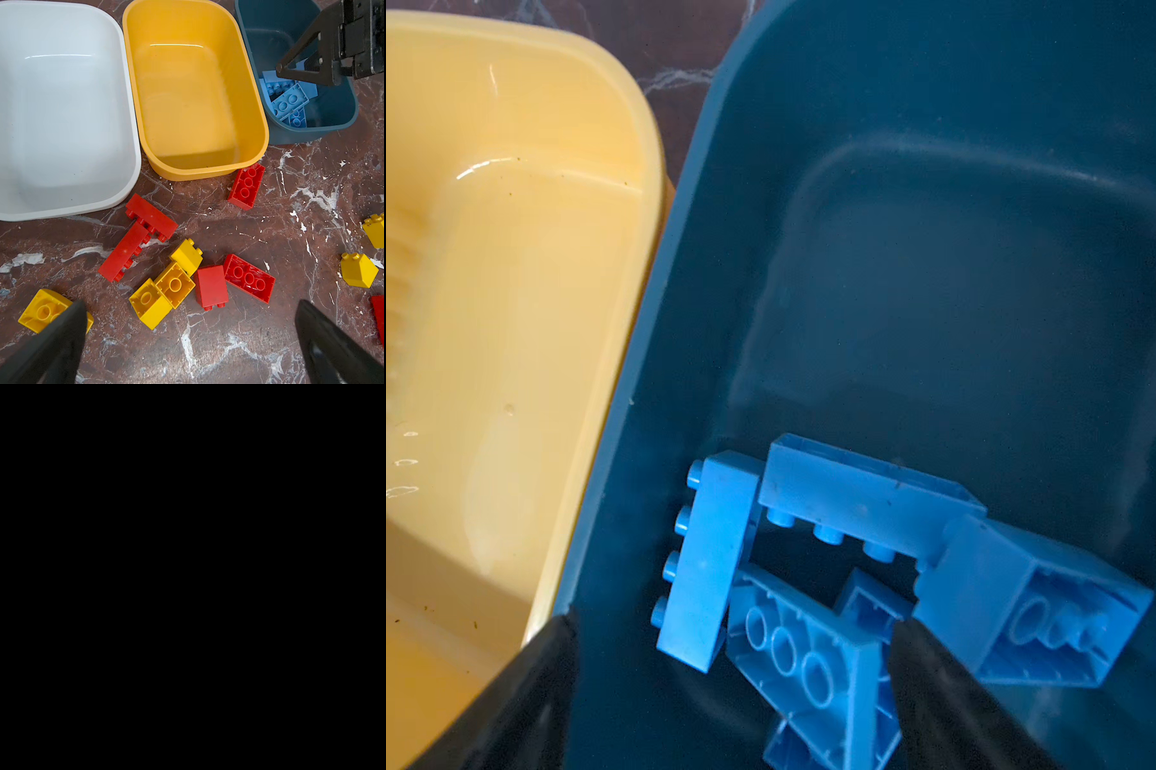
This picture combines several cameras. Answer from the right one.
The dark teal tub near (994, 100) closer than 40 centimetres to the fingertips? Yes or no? yes
